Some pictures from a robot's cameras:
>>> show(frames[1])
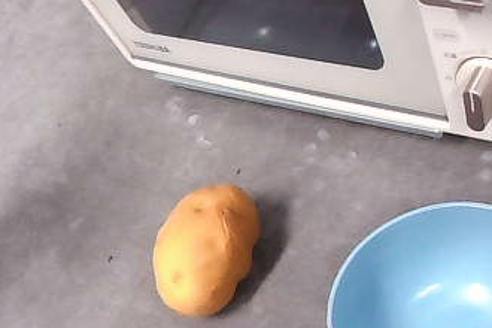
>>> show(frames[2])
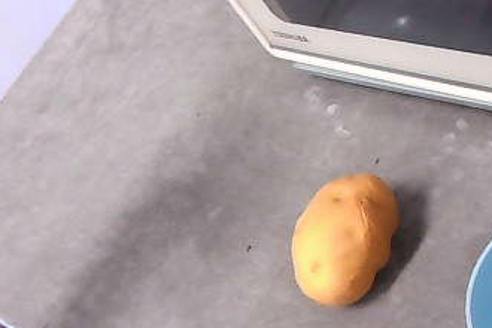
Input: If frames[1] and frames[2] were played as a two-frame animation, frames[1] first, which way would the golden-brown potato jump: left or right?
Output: Right.
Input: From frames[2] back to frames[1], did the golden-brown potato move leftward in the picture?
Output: Yes.
